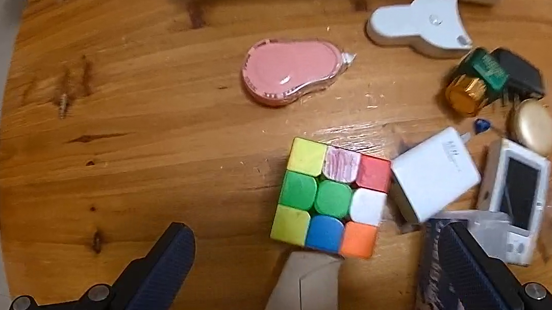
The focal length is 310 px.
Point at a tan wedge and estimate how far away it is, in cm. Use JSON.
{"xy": [305, 295], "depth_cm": 17.0}
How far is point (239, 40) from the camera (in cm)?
22.7
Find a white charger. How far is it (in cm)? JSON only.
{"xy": [435, 173], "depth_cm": 18.9}
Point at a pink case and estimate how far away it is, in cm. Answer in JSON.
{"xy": [290, 73], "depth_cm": 20.8}
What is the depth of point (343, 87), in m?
0.225
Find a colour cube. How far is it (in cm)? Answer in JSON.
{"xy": [330, 198], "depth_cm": 15.5}
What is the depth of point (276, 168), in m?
0.209
